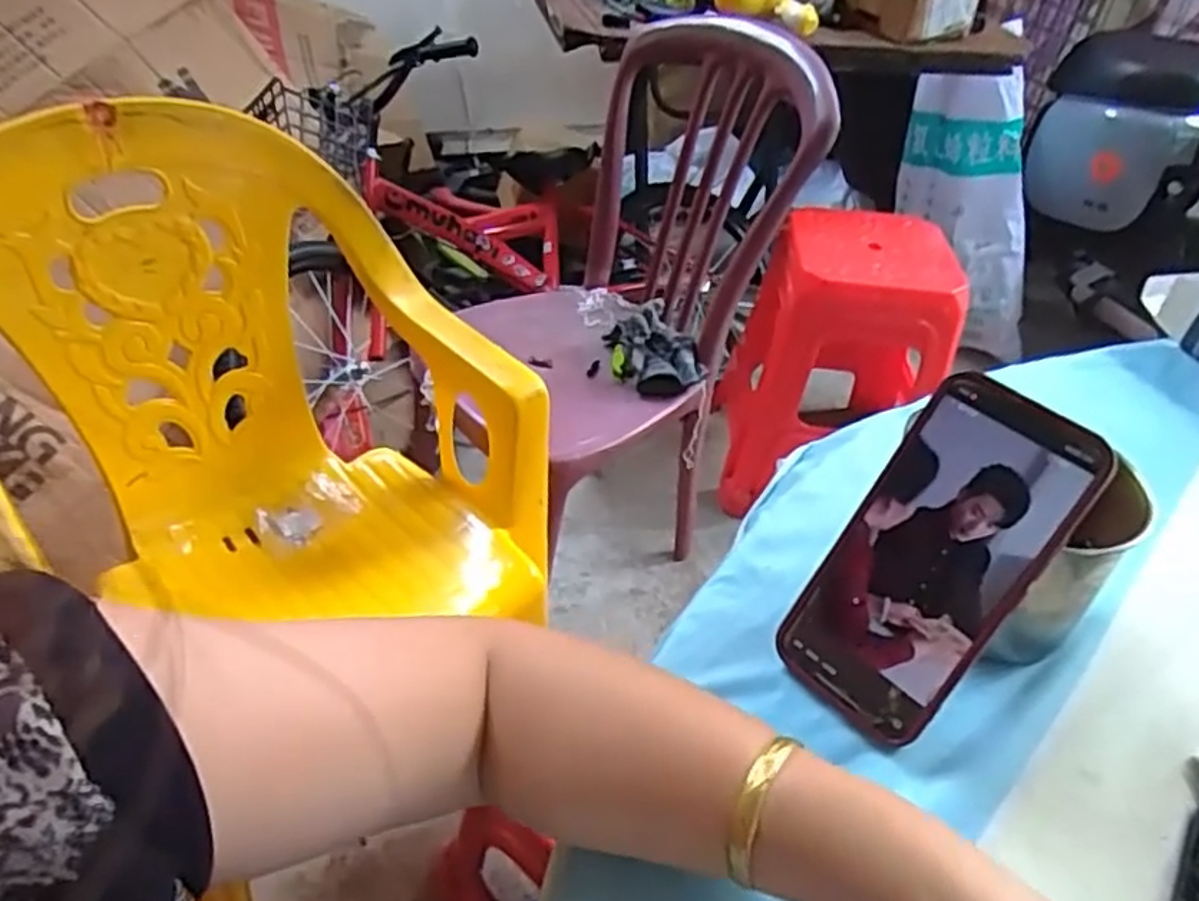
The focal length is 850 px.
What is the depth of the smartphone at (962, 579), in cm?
37.2
